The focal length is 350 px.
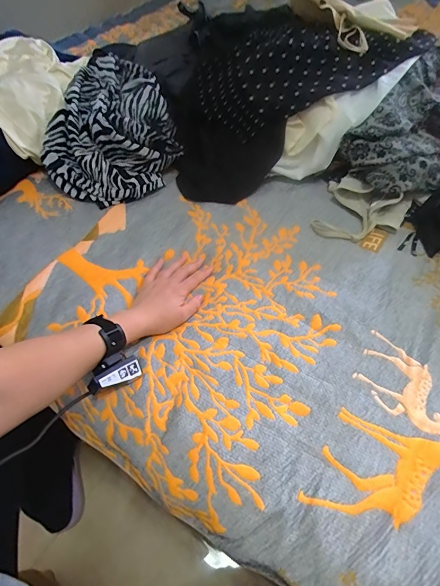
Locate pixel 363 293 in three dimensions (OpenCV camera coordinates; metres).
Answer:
(0.247, 0.000, 0.608)

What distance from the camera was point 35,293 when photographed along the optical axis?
57.4cm

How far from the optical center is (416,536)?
0.414 m

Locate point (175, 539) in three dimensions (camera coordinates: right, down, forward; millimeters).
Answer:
(-103, 566, 816)

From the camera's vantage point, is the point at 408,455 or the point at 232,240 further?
the point at 232,240

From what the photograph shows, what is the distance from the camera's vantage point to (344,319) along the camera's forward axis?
57.8 cm

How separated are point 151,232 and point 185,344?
0.774 feet

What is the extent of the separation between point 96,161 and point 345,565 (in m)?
0.712

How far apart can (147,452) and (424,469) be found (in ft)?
1.187

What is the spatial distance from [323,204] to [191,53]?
0.424m

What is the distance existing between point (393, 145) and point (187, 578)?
3.185ft

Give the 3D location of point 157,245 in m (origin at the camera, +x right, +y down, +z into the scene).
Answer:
(-0.113, -0.087, 0.643)

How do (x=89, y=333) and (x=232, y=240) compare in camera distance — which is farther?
(x=232, y=240)

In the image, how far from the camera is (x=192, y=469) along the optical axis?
1.509 feet

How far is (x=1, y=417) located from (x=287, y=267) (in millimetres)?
470

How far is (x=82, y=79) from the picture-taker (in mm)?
677

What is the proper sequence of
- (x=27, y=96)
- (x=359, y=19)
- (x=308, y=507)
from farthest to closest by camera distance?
(x=359, y=19) > (x=27, y=96) > (x=308, y=507)

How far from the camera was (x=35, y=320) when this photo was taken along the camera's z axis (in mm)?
556

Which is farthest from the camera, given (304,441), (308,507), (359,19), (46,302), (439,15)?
(439,15)

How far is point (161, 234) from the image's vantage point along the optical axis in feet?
2.162

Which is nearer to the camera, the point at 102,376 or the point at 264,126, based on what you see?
the point at 102,376

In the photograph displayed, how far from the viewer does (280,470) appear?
45.5 centimetres

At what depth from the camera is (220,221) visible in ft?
2.236
